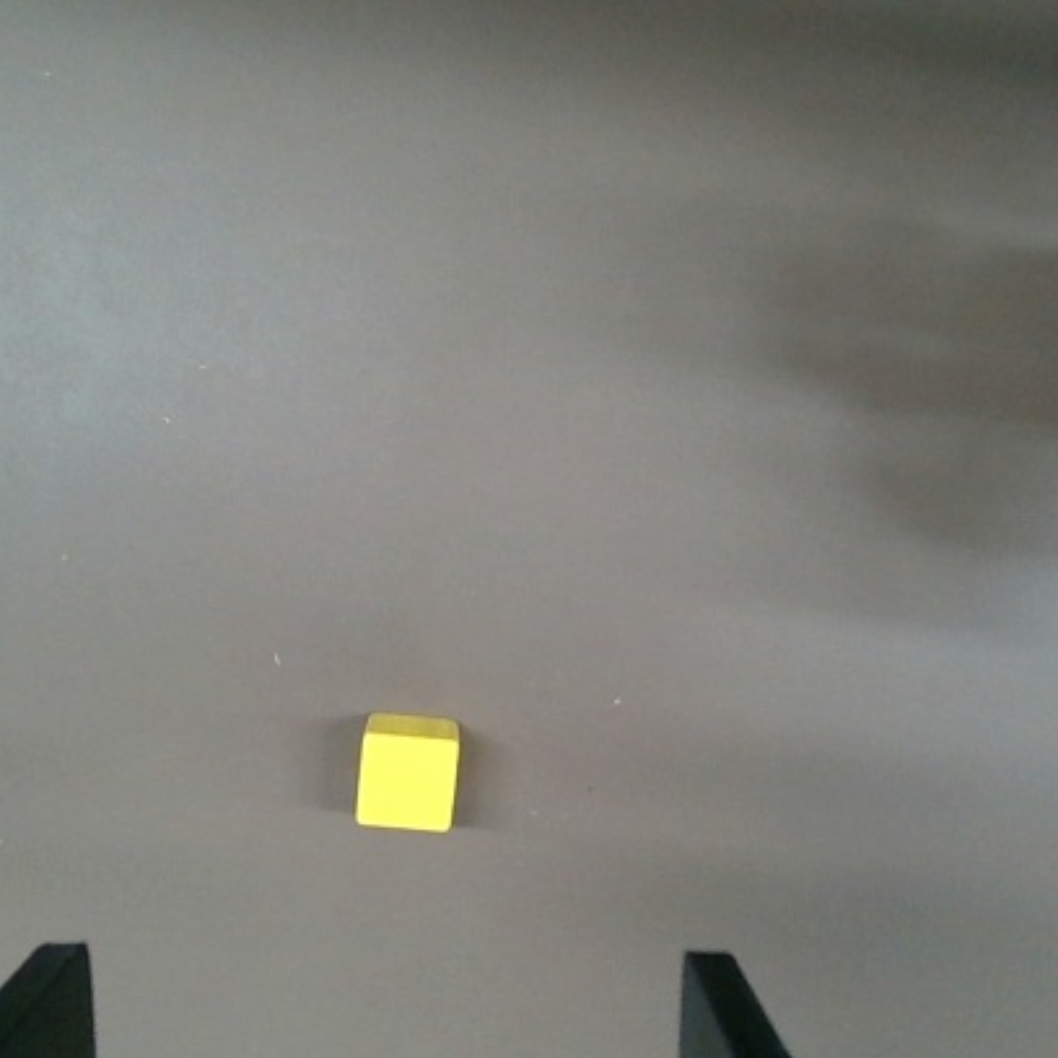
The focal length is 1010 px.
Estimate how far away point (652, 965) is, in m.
0.58
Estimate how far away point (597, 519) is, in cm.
55.1
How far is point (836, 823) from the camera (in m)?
0.57
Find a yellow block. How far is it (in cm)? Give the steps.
Pixel: (408, 761)
Endpoints: (362, 768), (455, 776)
Size in pixels = sqrt((455 - 362)^2 + (776 - 768)^2) = 93 px
Physical size: about 4.8 cm
Depth = focal length * physical size / size in pixels = 1010 * 4.8 / 93 = 52.1 cm
